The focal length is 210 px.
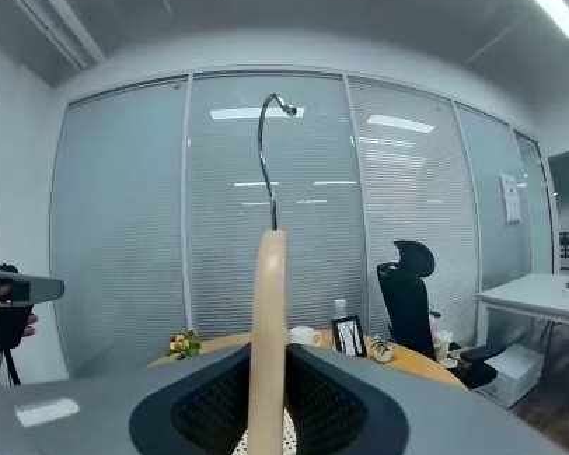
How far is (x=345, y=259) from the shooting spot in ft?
3.97

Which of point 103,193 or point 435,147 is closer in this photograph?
point 103,193

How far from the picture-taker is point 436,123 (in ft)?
4.68

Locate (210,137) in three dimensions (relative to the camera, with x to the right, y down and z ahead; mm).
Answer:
(-442, -549, 1207)

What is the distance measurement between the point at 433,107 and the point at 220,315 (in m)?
2.23

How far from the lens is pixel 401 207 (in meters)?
1.29

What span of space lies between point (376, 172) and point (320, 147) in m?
0.39

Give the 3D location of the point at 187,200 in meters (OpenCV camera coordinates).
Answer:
(-0.557, -0.158, 1.152)

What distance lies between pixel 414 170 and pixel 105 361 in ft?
8.07

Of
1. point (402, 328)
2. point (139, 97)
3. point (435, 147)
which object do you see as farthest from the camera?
point (435, 147)

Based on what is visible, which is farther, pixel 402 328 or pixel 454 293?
pixel 454 293

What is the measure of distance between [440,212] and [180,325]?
73.94 inches

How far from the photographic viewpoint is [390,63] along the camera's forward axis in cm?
143.9

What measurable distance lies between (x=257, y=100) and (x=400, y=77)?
1.20 metres

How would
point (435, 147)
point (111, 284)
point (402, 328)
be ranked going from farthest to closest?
point (435, 147), point (111, 284), point (402, 328)

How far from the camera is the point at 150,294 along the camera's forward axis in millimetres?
1071

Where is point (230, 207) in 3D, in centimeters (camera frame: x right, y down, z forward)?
(-30.3, -11.3, 117.4)

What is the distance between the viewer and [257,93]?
4.173ft

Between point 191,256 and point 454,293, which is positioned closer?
point 191,256

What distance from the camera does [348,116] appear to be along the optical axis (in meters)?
1.32

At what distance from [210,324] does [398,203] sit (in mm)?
1376

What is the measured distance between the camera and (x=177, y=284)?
1.10 metres

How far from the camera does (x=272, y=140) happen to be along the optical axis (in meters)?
1.24
